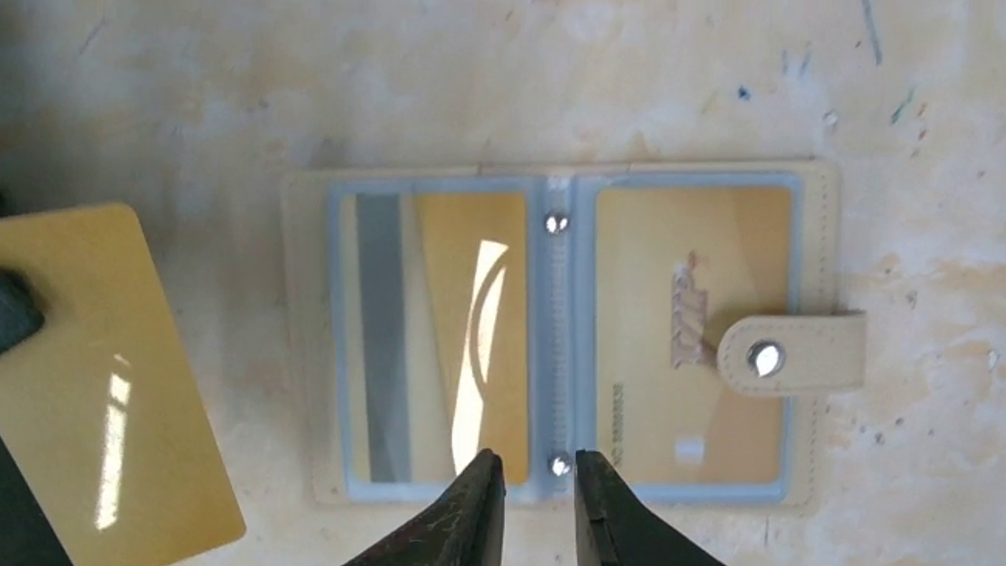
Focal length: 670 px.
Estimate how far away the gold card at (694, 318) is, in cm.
19.2
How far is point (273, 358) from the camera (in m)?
0.210
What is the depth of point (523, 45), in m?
0.191
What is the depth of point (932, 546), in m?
0.206
